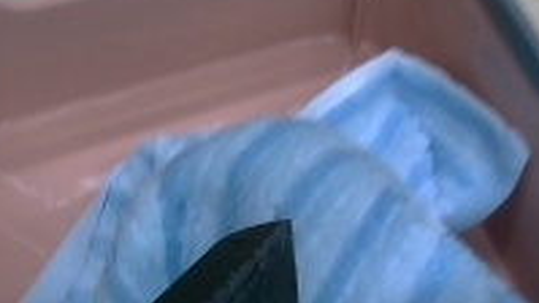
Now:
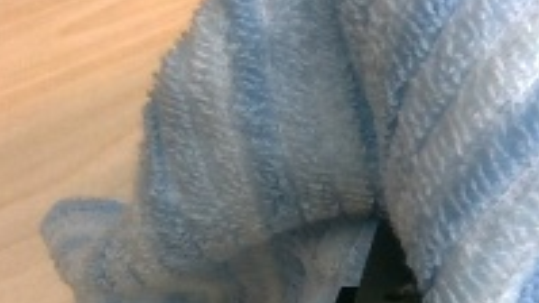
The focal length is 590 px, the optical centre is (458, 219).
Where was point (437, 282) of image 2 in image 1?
out of view
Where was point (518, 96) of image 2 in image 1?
out of view
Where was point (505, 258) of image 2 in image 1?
out of view
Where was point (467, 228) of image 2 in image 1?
out of view
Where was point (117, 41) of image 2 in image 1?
out of view
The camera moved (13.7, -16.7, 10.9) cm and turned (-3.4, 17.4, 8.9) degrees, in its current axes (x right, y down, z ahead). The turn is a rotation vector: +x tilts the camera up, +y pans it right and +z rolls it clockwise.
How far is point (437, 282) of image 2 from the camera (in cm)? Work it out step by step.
Same point in image 1: out of view, so can't triangulate
Estimated depth ≈ 7.9 cm
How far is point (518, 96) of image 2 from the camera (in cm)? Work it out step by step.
Same point in image 1: out of view, so can't triangulate
Estimated depth ≈ 7.6 cm
